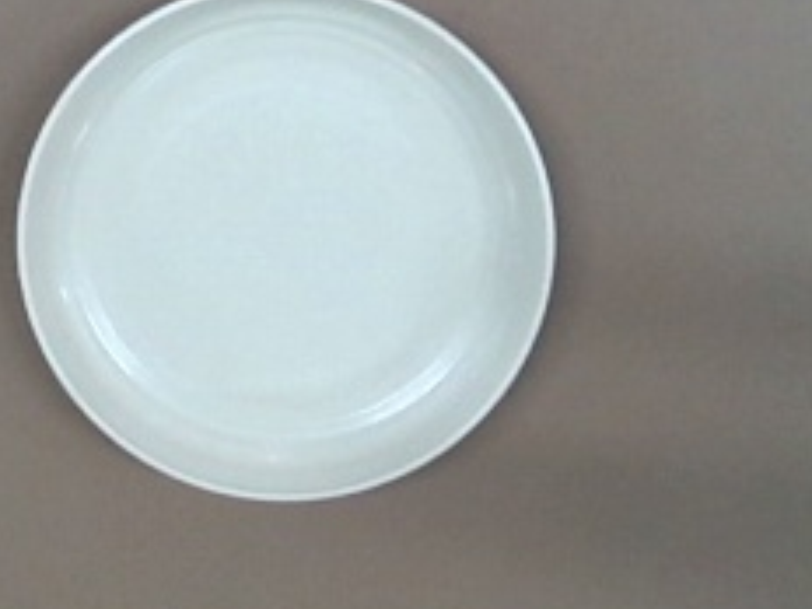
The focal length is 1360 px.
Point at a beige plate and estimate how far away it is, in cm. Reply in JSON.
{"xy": [281, 239], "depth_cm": 52.2}
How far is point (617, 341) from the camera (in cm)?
52.9
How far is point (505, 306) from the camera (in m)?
0.512
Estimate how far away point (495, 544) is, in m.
0.549
